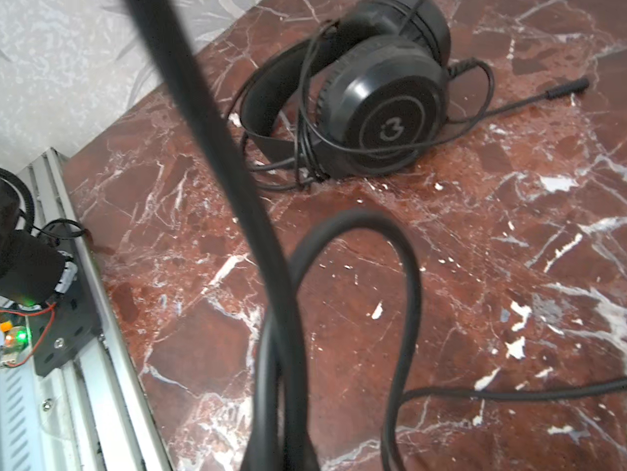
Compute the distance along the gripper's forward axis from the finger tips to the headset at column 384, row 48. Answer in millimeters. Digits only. 206
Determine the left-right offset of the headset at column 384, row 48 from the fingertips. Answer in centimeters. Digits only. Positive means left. -8.2
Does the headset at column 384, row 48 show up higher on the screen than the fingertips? yes
